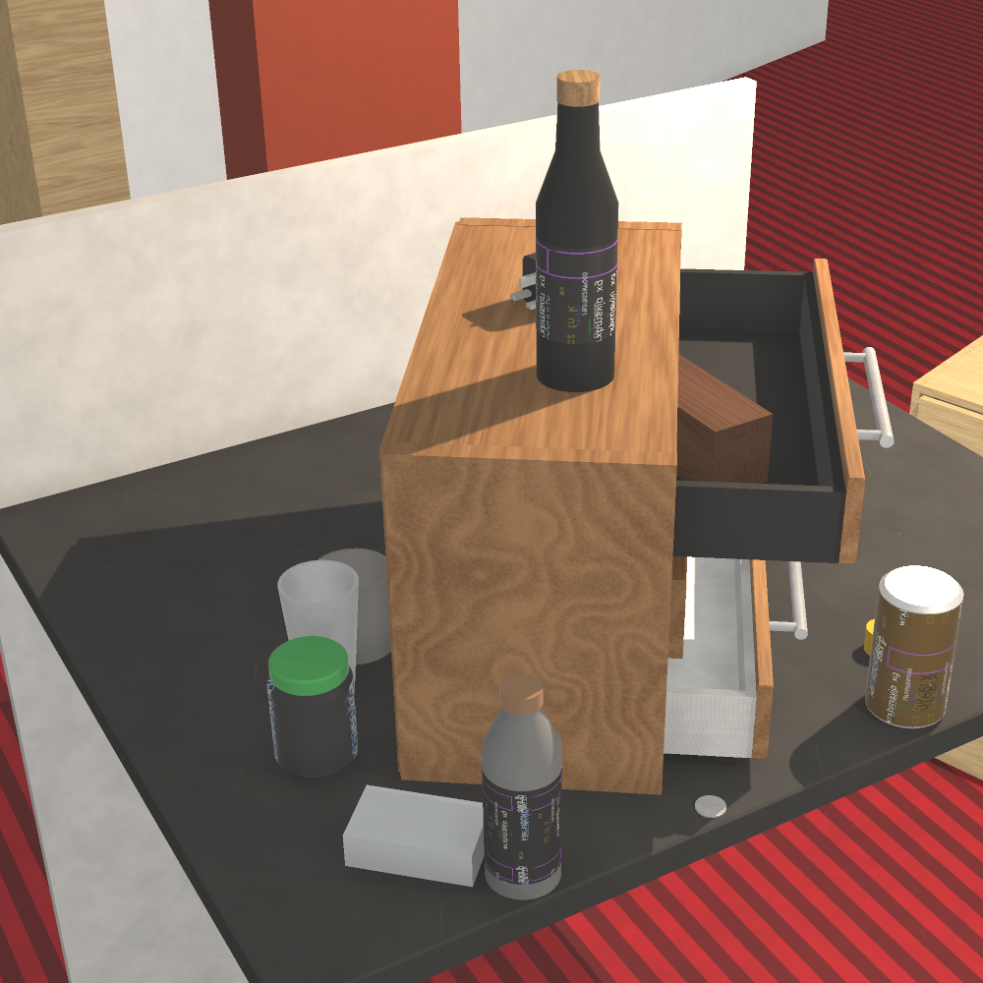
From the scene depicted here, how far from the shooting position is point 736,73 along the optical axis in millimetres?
5784

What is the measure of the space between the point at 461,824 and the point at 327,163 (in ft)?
2.533

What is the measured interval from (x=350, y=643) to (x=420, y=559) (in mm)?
191

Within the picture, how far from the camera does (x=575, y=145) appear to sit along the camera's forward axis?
45.59 inches

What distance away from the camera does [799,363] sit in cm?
147.7

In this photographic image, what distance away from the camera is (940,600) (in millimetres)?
1304

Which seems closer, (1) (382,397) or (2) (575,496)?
(2) (575,496)

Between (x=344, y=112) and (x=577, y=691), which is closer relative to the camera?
(x=577, y=691)

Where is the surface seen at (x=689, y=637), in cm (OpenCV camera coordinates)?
(17.2, 12.7, 143.8)

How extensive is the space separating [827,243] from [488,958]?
270.6 cm

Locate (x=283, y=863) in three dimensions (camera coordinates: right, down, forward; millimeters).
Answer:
(-155, 278, 1236)

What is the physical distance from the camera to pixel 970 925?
2.321 m

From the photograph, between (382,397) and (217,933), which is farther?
(217,933)

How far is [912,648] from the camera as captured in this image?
1.314 m

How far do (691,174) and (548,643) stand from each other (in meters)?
0.879

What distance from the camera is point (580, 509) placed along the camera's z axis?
1.169 metres

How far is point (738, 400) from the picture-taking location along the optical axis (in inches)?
50.74

